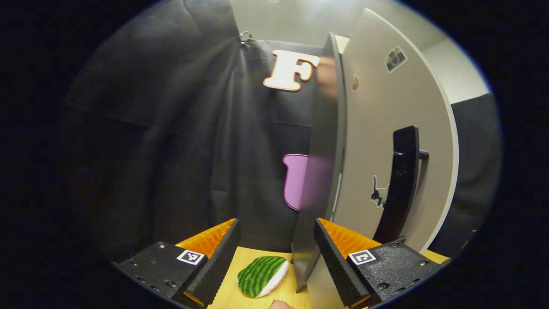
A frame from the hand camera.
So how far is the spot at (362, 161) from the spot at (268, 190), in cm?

48.9 centimetres.

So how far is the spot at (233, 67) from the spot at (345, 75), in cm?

57.7 centimetres.

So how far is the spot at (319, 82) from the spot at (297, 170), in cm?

44.1 centimetres.

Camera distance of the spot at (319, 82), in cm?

53.8 centimetres.

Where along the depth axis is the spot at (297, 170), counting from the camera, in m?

0.645 metres.

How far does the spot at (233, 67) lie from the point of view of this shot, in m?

0.629 metres.

